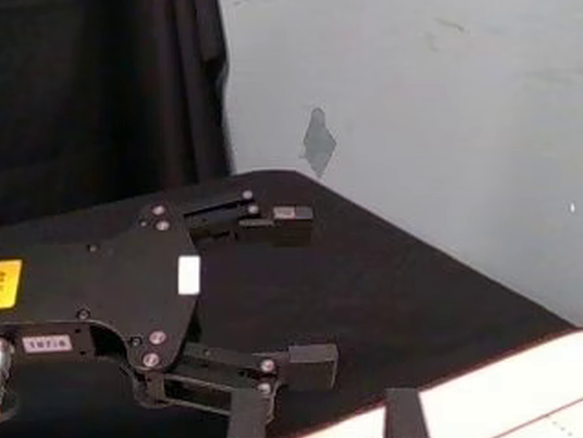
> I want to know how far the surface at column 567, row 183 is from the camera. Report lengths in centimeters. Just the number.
47.4
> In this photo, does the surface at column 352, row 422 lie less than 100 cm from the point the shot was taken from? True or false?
True
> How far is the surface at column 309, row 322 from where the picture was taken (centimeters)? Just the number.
51.0
